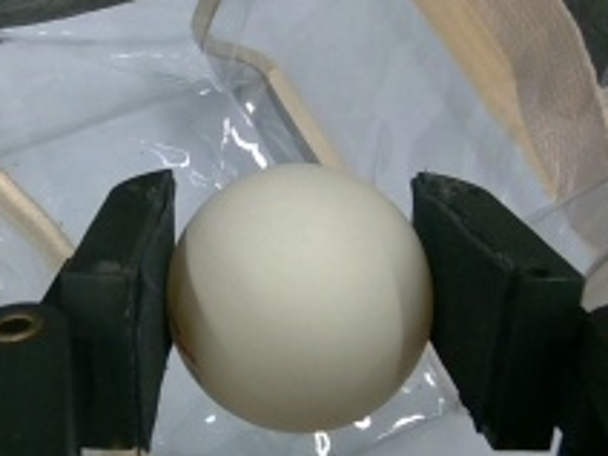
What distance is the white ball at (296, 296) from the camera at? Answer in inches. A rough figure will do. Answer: Close to 3 in.
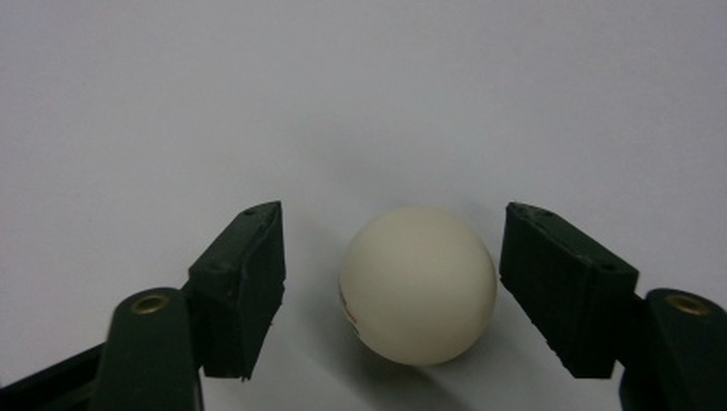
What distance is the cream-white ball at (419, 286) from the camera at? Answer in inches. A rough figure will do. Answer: Close to 3 in.
